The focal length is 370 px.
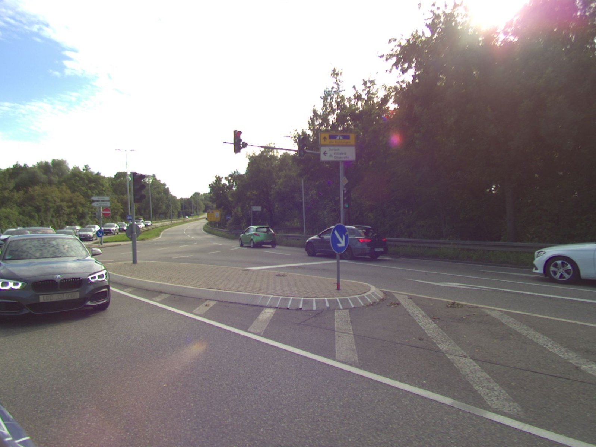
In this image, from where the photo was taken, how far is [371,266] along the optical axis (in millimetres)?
13338

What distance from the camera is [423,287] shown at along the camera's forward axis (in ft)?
28.7

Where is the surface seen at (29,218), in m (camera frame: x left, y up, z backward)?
(43.27, 0.85, -58.70)

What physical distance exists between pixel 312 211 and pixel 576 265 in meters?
24.2

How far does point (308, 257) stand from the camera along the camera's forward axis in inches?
678

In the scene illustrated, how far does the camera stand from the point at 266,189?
4162 centimetres

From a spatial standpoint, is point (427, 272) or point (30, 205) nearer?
point (427, 272)

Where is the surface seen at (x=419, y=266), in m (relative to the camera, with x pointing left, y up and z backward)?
(-4.27, -1.46, -13.21)

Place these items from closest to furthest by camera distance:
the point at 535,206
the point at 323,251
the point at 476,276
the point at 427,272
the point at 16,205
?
the point at 476,276 < the point at 427,272 < the point at 323,251 < the point at 535,206 < the point at 16,205

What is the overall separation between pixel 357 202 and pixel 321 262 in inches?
634

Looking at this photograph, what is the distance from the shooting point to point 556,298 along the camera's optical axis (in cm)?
721

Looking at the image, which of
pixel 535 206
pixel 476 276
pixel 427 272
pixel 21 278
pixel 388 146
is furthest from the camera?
pixel 388 146

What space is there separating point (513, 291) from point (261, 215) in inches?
1463

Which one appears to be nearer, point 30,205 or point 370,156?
point 370,156

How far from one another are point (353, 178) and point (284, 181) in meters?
13.0

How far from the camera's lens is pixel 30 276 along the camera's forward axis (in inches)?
250

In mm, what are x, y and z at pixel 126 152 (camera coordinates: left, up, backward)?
(20165, 8120, -42907)

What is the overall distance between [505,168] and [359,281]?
11.5 meters

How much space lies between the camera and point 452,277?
402 inches

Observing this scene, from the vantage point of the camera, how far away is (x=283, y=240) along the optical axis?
2810 centimetres

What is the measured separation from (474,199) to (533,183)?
2745 millimetres

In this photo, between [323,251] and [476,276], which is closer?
[476,276]

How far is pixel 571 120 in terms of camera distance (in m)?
13.0
